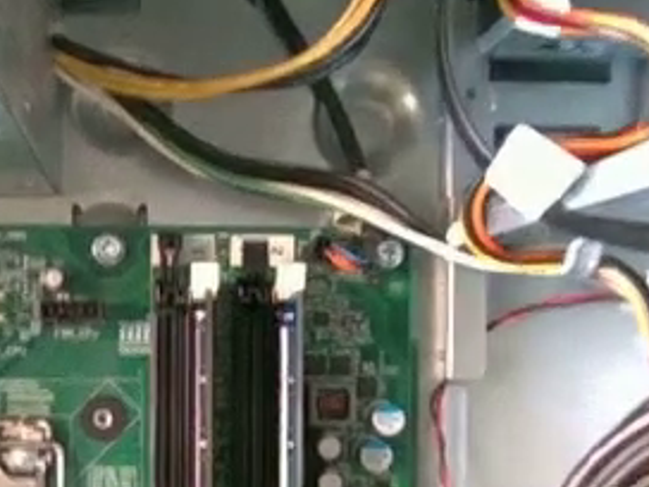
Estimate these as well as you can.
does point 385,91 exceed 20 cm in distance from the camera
yes
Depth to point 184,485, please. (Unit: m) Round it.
Estimated at 0.23 m.
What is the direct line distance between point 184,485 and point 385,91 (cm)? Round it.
I get 12 cm.
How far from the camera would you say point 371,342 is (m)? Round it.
Close to 0.25 m.
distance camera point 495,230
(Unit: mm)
233 mm or so.
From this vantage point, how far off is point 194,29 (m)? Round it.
That's 0.26 m.
